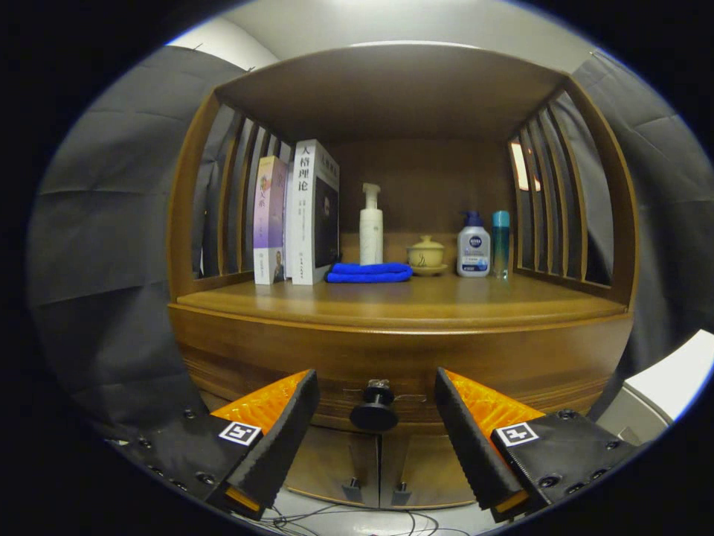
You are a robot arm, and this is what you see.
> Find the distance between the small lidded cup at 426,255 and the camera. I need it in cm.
I'd say 42.1cm.
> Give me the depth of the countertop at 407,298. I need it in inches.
10.5in.
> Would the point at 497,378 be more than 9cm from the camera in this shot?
Yes
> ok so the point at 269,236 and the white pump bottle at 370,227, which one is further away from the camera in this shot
The white pump bottle at 370,227 is deeper.
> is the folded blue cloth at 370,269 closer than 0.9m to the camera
Yes
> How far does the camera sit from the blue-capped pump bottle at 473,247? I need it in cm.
40.0cm, roughly.
